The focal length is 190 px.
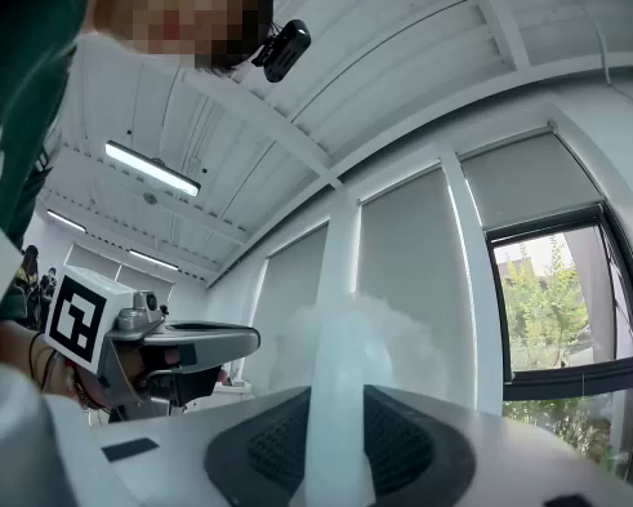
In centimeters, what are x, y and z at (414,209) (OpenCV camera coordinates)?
(65.9, -31.8, 123.2)

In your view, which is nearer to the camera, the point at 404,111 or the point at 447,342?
the point at 447,342

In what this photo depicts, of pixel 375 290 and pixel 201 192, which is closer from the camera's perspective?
pixel 375 290

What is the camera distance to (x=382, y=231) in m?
1.386

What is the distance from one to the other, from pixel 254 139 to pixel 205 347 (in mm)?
1958

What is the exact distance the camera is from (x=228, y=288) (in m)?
3.659

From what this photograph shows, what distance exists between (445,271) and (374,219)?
0.752 meters

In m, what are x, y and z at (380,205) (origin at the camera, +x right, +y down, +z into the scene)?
(0.510, -0.397, 1.518)

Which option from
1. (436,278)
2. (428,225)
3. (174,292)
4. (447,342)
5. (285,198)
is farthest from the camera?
(174,292)

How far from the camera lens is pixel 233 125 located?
1578mm

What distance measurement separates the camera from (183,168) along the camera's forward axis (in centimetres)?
200.7

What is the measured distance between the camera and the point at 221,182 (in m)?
2.178

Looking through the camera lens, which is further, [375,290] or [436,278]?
[375,290]

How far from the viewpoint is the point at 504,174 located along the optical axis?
821 mm

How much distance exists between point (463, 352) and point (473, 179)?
3.416ft

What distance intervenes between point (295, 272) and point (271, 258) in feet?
2.810

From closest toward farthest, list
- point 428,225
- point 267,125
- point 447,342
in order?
point 447,342, point 428,225, point 267,125

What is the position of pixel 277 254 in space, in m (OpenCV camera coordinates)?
(-0.525, 0.013, 2.665)

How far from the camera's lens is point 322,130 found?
1539 millimetres

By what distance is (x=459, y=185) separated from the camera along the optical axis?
86.0 centimetres

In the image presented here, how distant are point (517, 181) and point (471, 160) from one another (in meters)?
0.375

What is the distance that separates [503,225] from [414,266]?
21.48 inches

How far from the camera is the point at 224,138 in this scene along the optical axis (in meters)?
1.695
